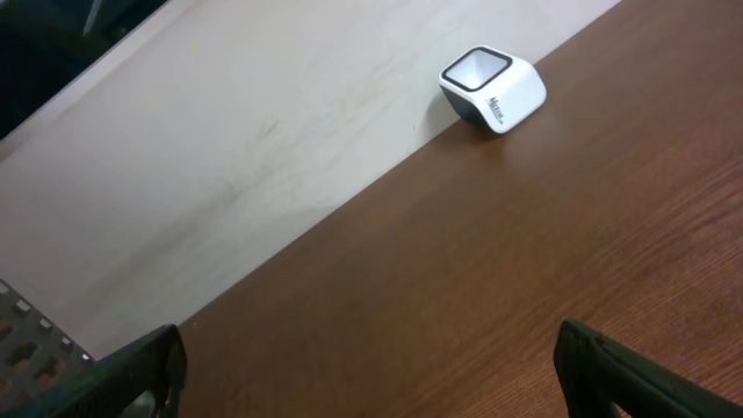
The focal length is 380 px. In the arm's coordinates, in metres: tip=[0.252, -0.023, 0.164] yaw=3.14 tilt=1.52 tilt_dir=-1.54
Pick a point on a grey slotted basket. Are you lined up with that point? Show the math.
Grey slotted basket: pixel (42, 358)
Going straight down, the gripper lands: below the picture
Offset right in the picture ~ -0.311 m
Offset up in the picture ~ 0.134 m
Picture right, in the arm's axes = (cos(yaw), sin(yaw)) = (cos(3.14), sin(3.14)) = (-1.000, 0.002)
Picture up, in the arm's axes = (-sin(yaw), cos(yaw)) = (-0.002, -1.000)
Move = offset right * picture right + offset up * picture up = -0.311 * (-1.000, 0.002) + 0.134 * (-0.002, -1.000) = (0.311, -0.135) m
New position = tip + move = (0.252, -0.023) + (0.311, -0.135) = (0.563, -0.158) m
Length of the move = sqrt(0.311**2 + (-0.135)**2) = 0.339 m
Lined up (within 0.02 m)? 0.339 >= 0.02, so no
